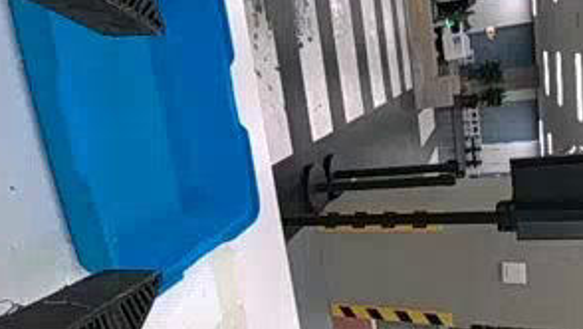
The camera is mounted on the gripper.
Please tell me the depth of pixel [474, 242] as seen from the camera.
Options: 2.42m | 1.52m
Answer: 2.42m
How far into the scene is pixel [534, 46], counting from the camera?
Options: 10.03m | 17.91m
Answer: 10.03m
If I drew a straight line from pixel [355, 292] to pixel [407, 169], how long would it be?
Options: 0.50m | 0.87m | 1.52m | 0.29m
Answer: 0.87m
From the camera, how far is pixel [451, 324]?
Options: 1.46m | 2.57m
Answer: 2.57m
